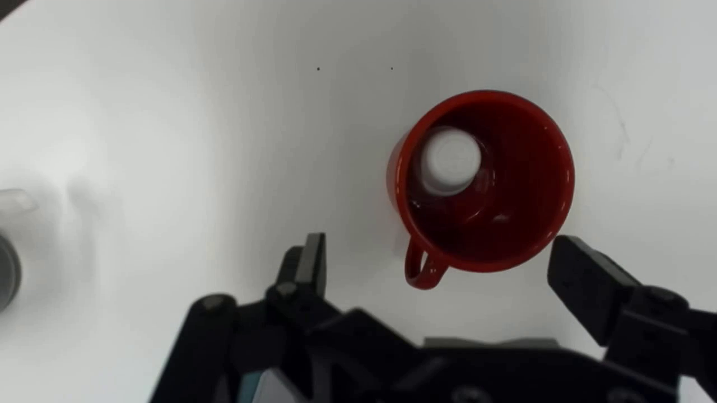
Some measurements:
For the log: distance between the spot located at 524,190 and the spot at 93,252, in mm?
280 millimetres
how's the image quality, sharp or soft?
It's a bit soft, but the main objects are still clear.
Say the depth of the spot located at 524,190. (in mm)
225 millimetres
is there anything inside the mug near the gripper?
Yes, there's a small round-topped object in it.
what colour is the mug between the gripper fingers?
dark red
